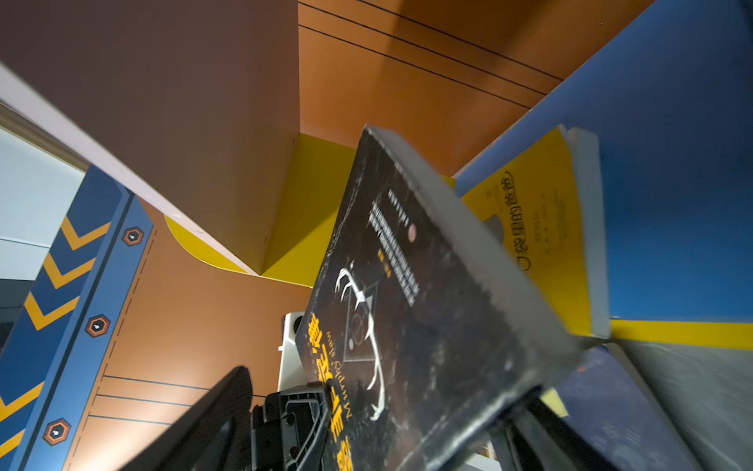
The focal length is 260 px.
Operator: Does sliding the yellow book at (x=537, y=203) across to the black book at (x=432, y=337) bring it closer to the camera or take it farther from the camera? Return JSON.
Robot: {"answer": "closer"}
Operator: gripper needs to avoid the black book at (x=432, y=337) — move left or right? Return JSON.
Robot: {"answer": "left"}
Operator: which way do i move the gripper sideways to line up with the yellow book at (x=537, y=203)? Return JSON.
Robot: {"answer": "right"}
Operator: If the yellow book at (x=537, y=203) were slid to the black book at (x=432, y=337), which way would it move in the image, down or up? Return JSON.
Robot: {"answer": "down"}
